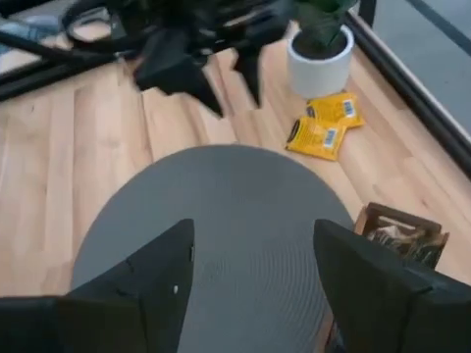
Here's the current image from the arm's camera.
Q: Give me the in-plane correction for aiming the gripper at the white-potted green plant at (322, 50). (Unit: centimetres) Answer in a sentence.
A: Depth aside, aligning with the white-potted green plant at (322, 50) needs a move of 12.5 cm right and 6.8 cm up.
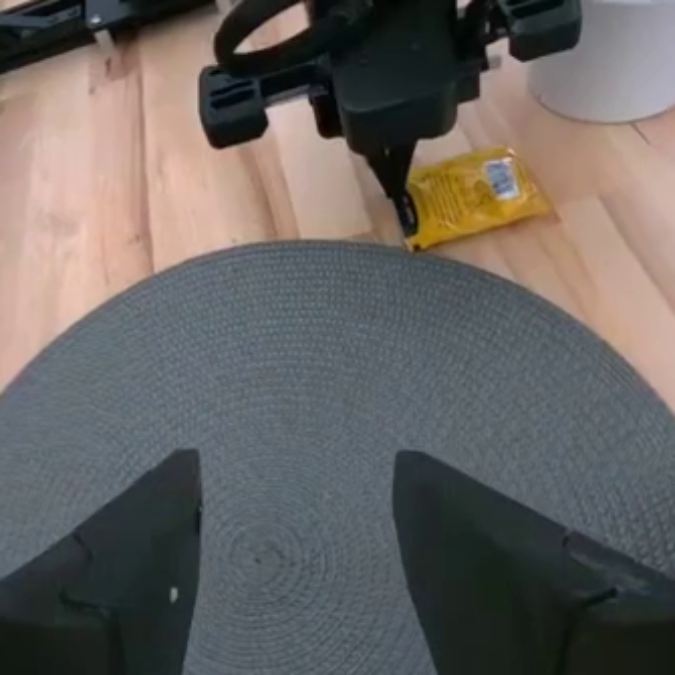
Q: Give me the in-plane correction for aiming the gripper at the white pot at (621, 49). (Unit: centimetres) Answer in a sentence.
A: Depth aside, aligning with the white pot at (621, 49) needs a move of 18.5 cm right and 9.1 cm up.
